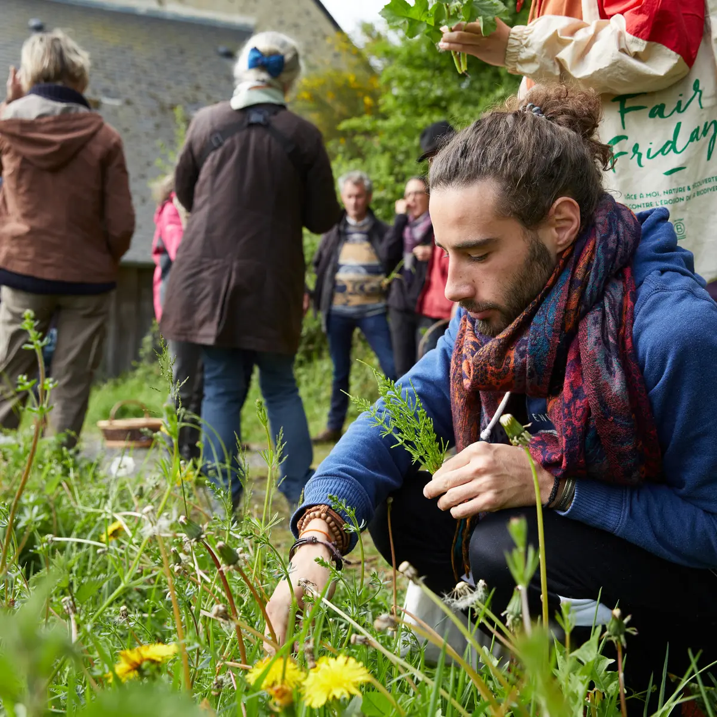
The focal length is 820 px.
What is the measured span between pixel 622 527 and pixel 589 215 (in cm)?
63

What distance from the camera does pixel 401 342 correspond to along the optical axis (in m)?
6.32

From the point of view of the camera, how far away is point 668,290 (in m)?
1.58

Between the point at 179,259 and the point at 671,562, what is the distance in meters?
2.69

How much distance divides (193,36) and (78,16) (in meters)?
2.84

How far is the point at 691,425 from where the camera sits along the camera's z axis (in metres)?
1.52

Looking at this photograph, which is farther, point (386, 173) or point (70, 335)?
point (386, 173)

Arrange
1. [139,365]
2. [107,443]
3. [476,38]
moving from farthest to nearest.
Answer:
1. [139,365]
2. [107,443]
3. [476,38]

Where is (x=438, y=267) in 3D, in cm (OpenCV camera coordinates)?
(56, -63, 570)

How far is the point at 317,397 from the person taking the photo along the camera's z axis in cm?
894

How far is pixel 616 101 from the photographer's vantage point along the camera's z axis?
2162 millimetres

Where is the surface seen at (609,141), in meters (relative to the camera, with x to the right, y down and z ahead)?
(0.66, -0.57, 2.15)

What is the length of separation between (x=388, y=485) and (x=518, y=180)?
2.39 ft

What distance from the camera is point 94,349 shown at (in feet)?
13.6

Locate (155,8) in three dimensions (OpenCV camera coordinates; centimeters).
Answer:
(-541, -935, 2178)

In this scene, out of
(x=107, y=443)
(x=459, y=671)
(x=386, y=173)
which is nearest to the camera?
(x=459, y=671)

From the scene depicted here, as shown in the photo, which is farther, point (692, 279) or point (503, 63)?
point (503, 63)

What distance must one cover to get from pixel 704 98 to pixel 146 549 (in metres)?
1.75

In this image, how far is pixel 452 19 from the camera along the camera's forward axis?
6.51ft

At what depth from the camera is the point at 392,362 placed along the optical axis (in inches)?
256

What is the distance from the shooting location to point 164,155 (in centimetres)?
1609

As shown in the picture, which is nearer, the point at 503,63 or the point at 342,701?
the point at 342,701

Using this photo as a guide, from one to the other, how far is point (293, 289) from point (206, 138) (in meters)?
0.78
